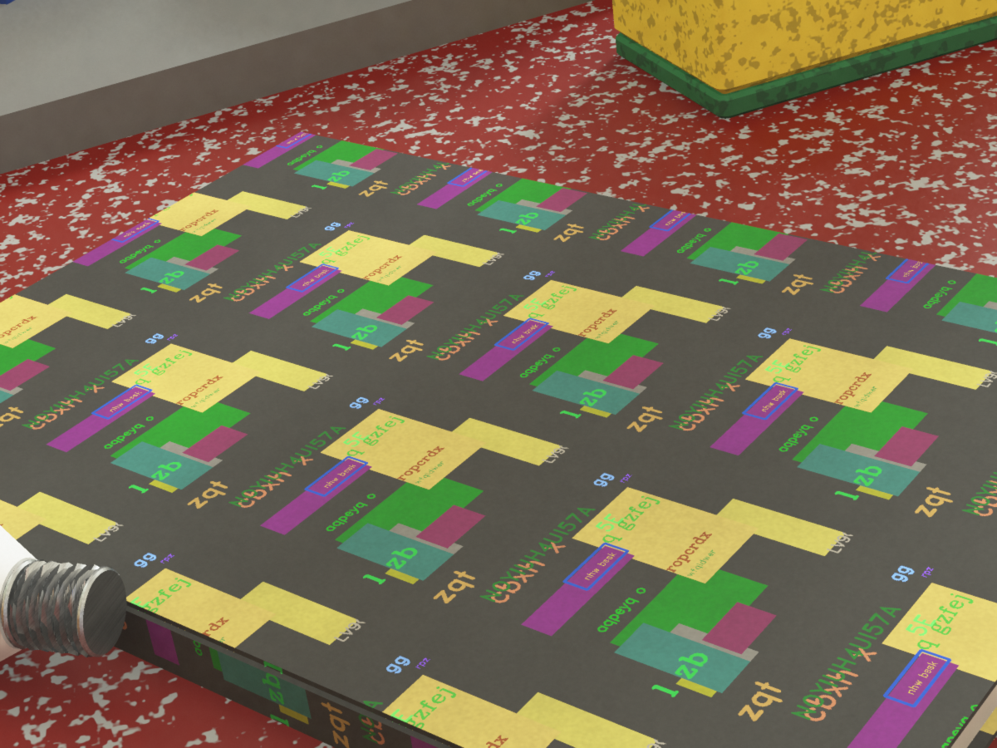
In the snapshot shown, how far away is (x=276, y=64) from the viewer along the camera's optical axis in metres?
0.492

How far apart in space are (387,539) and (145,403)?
0.069 m

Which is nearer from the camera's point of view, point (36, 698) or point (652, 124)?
point (36, 698)

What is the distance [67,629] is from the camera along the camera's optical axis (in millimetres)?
272

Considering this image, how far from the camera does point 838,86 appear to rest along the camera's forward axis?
456 millimetres

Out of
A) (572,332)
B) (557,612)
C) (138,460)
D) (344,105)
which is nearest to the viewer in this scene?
(557,612)

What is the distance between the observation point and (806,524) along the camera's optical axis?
28.4 centimetres

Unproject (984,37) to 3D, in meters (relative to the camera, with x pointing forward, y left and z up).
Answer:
(0.468, -0.123, 0.085)

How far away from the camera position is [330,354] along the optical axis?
1.141ft

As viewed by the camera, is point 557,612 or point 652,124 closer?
point 557,612

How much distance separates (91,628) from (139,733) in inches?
0.68

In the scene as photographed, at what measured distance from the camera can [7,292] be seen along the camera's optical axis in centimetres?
41.0

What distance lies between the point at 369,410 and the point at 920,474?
0.097 meters

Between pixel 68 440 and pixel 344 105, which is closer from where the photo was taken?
pixel 68 440

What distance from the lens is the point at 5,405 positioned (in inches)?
13.58

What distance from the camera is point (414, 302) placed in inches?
14.25

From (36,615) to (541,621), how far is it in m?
0.075

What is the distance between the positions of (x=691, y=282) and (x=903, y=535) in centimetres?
9.1

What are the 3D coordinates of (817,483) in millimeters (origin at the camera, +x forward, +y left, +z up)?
(294, -51, -17)

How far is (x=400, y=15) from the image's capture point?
50.4cm

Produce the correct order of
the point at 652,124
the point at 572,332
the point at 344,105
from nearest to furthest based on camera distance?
the point at 572,332 → the point at 652,124 → the point at 344,105

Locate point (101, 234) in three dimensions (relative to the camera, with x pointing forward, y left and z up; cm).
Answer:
(43.1, 9.2, 3.2)

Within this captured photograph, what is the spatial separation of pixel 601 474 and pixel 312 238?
0.114m
